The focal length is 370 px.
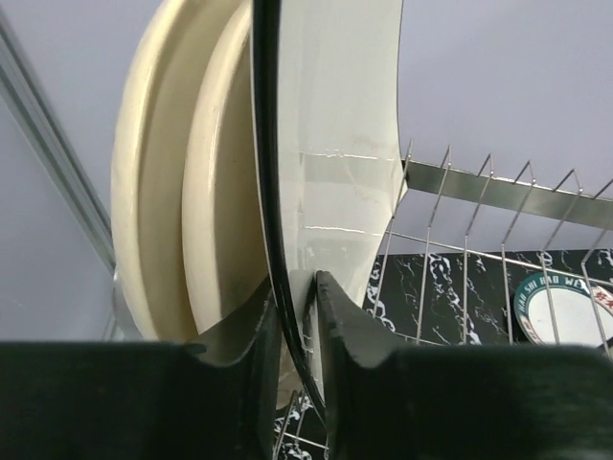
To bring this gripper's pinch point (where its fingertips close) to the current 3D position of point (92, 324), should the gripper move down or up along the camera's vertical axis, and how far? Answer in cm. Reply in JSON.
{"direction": "down", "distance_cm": 12.5}

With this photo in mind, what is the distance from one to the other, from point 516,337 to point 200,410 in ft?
2.23

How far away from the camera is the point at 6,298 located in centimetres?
40.5

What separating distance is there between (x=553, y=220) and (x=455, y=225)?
18.1 cm

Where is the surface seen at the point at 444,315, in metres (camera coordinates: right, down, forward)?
(0.231, 0.139, 0.628)

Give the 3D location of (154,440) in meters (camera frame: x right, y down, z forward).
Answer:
(-0.012, 0.017, 0.030)

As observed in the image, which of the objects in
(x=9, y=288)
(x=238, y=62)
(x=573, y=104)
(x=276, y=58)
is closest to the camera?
(x=276, y=58)

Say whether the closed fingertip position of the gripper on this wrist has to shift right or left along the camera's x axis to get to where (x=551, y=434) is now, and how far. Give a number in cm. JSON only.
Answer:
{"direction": "right", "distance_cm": 2.2}

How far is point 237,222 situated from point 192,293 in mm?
25

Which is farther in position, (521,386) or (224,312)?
(224,312)

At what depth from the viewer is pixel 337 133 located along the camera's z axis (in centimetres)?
15.8

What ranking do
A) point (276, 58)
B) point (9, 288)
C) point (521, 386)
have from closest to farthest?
point (521, 386) < point (276, 58) < point (9, 288)

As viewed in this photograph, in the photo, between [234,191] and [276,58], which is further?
[234,191]

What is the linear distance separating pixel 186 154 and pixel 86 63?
416 millimetres

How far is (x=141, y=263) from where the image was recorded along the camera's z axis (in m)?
0.11

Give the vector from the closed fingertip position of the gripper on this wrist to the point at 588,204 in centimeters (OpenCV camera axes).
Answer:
(22.1, -4.2, 13.9)

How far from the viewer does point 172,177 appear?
114 millimetres

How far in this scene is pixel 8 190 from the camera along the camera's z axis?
0.41 metres

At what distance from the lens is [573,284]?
0.66 m

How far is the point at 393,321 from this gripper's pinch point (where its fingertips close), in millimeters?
506

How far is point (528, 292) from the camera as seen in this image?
0.65 m

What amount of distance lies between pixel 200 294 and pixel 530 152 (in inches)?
22.99

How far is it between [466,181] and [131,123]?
270 mm

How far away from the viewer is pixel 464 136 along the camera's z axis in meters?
0.52

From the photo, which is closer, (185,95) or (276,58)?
(276,58)

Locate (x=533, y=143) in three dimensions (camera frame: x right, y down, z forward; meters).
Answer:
(0.327, -0.131, 0.535)

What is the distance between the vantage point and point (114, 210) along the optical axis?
0.351ft
